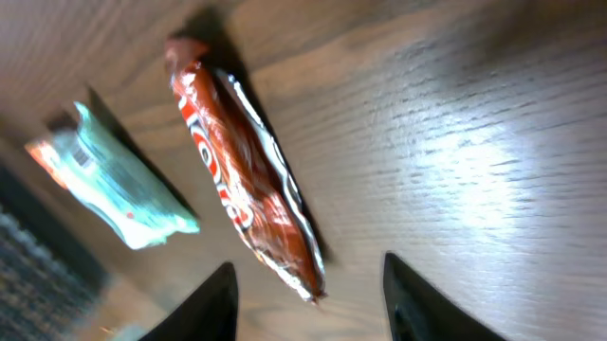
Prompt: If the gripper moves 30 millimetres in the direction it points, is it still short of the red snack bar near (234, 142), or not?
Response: Yep

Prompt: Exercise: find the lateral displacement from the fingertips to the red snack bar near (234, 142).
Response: Left: 1.3 inches

